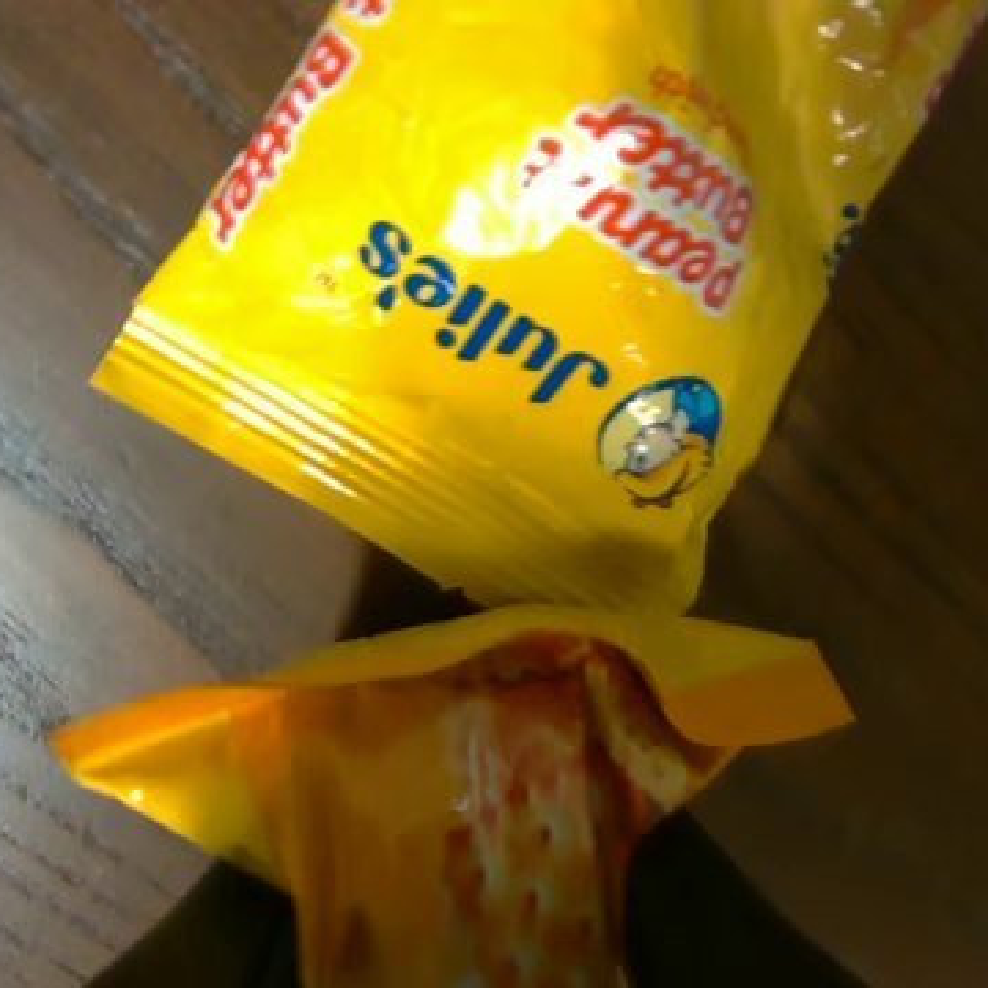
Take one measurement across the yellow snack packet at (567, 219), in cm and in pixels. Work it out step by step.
Physical size ≈ 5.4 cm
Opposite edges: (290, 82), (804, 337)
Size in pixels = √((804 − 290)² + (337 − 82)²) = 574 px
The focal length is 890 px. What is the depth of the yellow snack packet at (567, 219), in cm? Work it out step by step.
Depth = focal length × physical size ÷ size in pixels = 890 × 5.4 ÷ 574 = 8.4 cm
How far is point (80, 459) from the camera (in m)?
0.096
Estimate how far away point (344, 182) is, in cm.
7.4
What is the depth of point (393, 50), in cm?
7.1
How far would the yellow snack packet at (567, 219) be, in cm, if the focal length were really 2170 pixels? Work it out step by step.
Depth = focal length × physical size ÷ size in pixels = 2170 × 5.4 ÷ 574 = 20.4 cm
